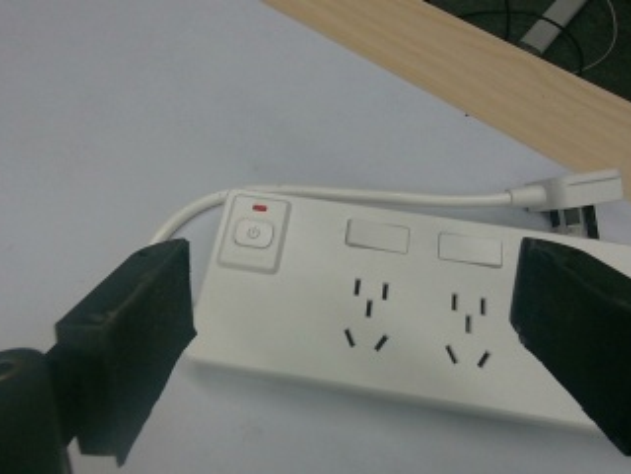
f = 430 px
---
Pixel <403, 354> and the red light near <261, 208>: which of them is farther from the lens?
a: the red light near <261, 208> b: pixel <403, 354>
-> a
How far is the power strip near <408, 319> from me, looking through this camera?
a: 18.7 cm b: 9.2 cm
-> a
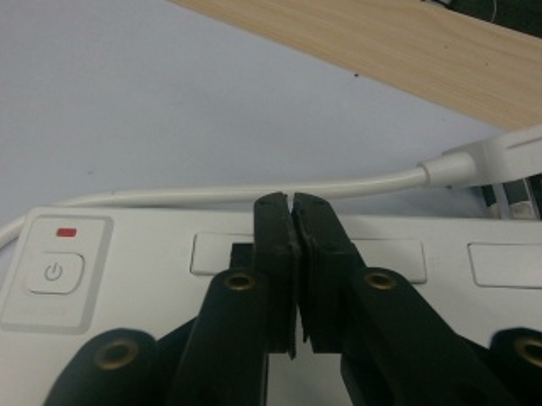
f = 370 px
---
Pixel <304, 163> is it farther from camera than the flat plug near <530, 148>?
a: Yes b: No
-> a
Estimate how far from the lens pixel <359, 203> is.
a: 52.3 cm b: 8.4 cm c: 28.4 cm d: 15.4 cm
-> d
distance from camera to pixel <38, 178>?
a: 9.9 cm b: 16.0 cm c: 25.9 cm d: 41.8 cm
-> b
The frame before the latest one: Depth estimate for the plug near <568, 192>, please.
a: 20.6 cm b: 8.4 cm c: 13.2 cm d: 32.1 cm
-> a
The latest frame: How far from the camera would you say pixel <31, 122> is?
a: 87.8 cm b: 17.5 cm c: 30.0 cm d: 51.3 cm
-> b
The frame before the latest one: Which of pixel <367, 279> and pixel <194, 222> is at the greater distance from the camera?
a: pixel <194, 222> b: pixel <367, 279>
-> a
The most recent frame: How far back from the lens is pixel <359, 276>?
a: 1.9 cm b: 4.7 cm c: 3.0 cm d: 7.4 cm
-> d
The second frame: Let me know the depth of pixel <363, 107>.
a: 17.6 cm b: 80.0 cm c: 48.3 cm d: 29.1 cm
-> a
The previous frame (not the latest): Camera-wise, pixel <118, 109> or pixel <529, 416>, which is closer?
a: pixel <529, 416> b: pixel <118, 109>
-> a
